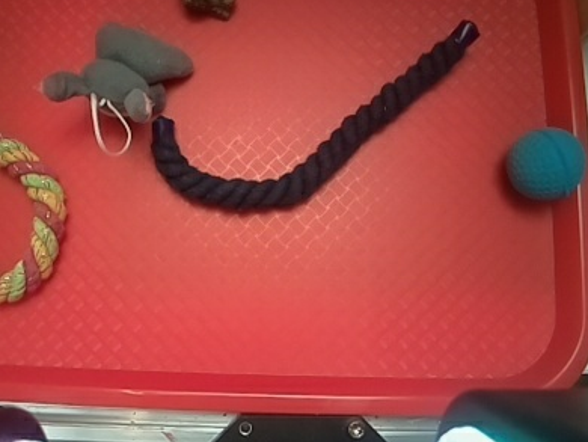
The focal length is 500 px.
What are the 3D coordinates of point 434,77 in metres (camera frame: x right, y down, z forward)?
(0.083, -0.084, 0.308)

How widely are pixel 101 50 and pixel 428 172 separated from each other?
20.1 cm

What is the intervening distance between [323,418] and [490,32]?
0.26 meters

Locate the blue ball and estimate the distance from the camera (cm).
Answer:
(545, 165), 27.7 cm

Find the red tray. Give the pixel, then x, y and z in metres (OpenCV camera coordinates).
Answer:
(237, 341), at (-0.031, 0.068, 0.275)

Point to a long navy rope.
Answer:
(299, 171)

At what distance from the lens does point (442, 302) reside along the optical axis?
29.1 centimetres

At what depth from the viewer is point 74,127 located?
0.934 ft

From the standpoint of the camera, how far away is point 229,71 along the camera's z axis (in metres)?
0.30

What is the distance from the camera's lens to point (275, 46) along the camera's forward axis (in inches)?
12.12

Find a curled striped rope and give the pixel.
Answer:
(49,208)

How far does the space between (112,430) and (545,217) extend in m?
0.28

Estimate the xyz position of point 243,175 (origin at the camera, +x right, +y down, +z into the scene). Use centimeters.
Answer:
(-2.9, -2.7, 29.2)

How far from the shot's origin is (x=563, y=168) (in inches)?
10.87

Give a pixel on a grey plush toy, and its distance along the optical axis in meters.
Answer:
(122, 68), 0.261 meters

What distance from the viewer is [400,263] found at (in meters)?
0.29

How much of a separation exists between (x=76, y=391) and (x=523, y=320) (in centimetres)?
25.5

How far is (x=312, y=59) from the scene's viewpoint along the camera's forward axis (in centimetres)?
30.9

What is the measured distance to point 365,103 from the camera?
0.31 m
